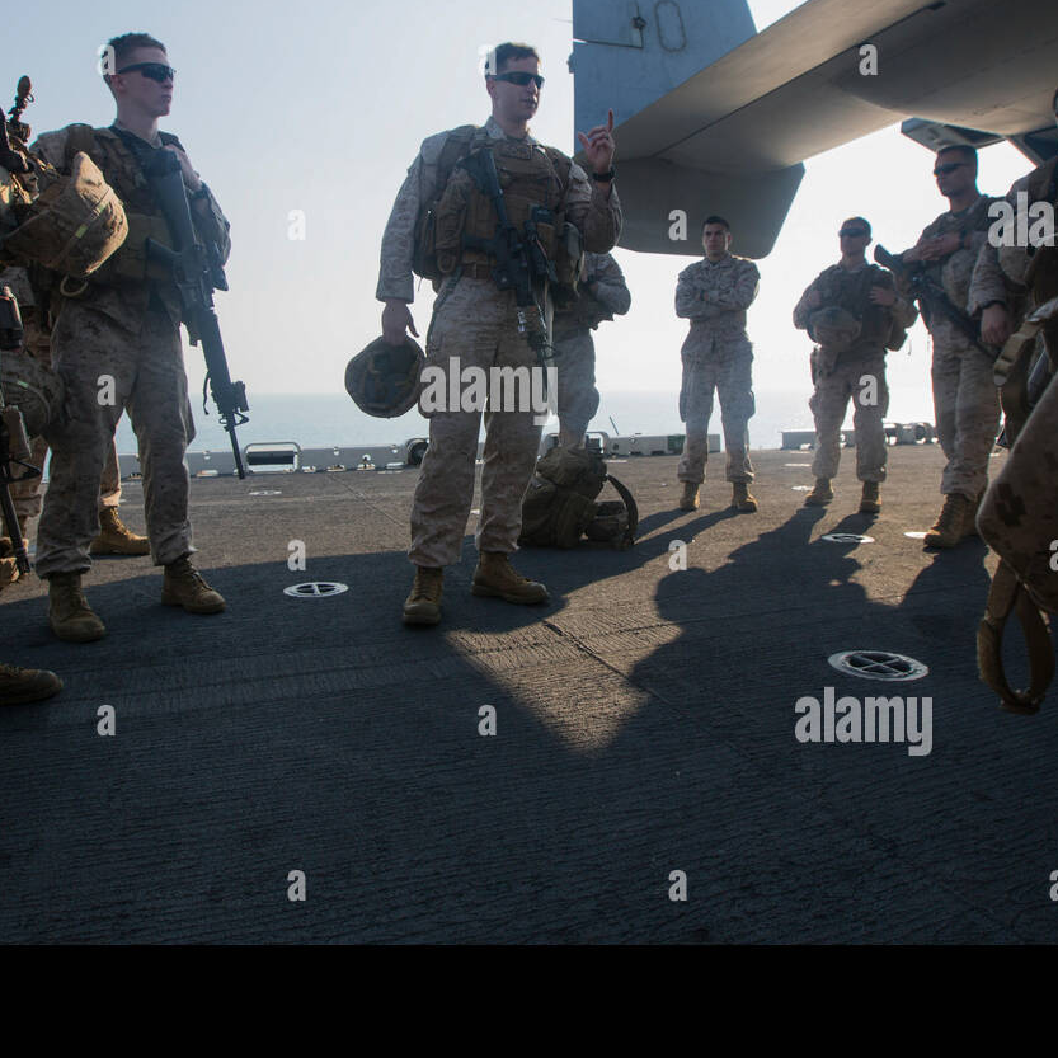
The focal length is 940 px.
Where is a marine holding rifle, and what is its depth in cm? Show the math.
Location: (126, 342)
Opposite edges: (97, 639), (146, 34)
Size in the image = √((146 − 97)² + (639 − 34)²) = 607 px
True size ≈ 166.4 cm
Depth = focal length × true size ÷ size in the image = 940 × 166.4 ÷ 607 = 257.7 cm
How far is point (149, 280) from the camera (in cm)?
257.6
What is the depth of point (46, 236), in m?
1.92
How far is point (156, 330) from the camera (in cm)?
261.6
